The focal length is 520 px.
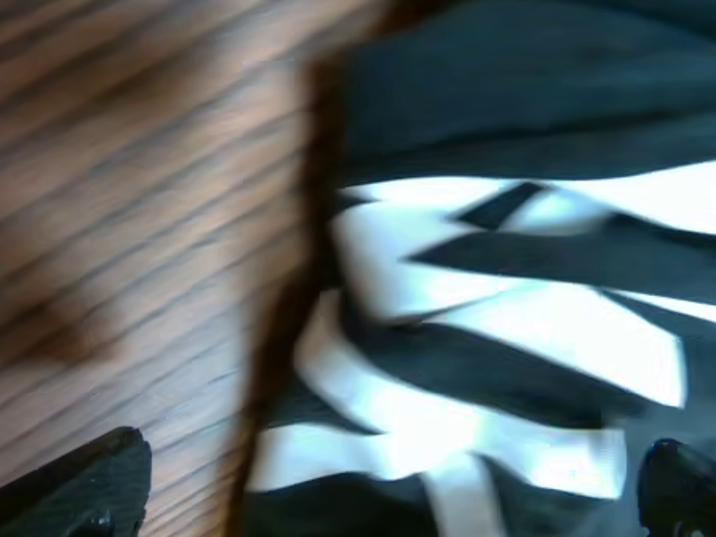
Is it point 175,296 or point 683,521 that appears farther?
point 175,296

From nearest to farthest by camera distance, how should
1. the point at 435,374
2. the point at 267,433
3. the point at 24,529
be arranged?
1. the point at 24,529
2. the point at 435,374
3. the point at 267,433

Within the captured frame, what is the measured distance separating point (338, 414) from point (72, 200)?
2.48 inches

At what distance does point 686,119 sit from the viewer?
3.33 inches

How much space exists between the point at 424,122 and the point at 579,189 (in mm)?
28

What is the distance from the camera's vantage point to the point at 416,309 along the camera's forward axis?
0.09 meters

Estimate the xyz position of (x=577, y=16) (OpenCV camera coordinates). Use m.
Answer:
(0.036, -0.042, 0.083)

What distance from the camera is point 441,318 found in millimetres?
92

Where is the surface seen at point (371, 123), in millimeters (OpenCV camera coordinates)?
(2, -25, 90)

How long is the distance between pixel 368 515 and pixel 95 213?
0.08m

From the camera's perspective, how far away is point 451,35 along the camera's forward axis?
0.280ft

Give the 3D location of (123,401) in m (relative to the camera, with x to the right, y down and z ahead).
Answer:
(-0.049, 0.028, 0.113)

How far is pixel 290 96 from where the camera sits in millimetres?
102

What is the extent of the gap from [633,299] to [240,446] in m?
0.10

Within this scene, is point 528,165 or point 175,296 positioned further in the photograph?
point 175,296

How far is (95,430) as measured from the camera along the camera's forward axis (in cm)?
11.3

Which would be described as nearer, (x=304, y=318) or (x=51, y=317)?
(x=51, y=317)

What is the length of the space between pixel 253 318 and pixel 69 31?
6.3 centimetres

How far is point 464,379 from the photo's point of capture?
0.10 metres

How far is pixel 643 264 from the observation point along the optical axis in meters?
0.09

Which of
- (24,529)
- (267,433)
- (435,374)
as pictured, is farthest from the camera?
(267,433)

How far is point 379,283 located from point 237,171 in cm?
3.6

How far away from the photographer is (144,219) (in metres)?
0.10
